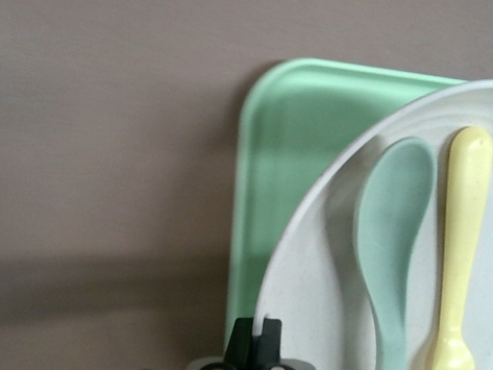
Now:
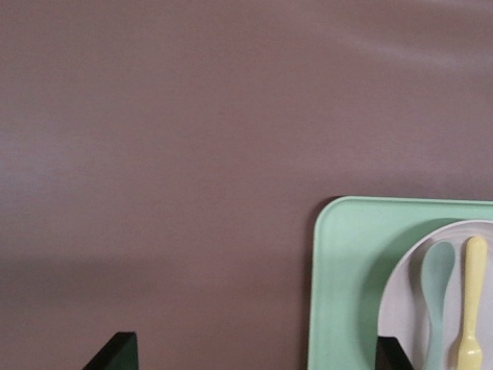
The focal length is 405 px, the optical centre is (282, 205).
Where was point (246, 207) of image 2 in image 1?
[108, 67]
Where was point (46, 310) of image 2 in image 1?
out of view
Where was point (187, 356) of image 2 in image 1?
out of view
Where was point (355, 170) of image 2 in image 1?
[329, 12]
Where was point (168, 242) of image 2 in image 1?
out of view
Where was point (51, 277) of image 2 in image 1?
out of view
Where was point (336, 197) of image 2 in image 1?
[290, 62]
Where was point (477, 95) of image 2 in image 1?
out of view
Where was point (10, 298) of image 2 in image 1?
out of view
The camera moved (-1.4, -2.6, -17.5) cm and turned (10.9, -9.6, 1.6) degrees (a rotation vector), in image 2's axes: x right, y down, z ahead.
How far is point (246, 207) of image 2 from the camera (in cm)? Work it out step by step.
Same point in image 1: (108, 67)
Lens distortion: small
Corrected for the turn = (108, 67) rotated by (-10.9, 9.6, -1.6) degrees = (187, 157)
Shift in x = 187 - 246 = -59 px
Pixels from centre = 187 - 282 = -95 px
Depth = (focal length × move right - pixels from centre × move ahead) / shift = (405 × (-1.4) - (-95) × (-17.5)) / (-59) = (-567 - 1662.5) / (-59) = -2229.5 / (-59) = 37.8 cm
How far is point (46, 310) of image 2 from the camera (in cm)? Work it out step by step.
Same point in image 1: out of view, so can't triangulate
Depth ≈ 34.4 cm
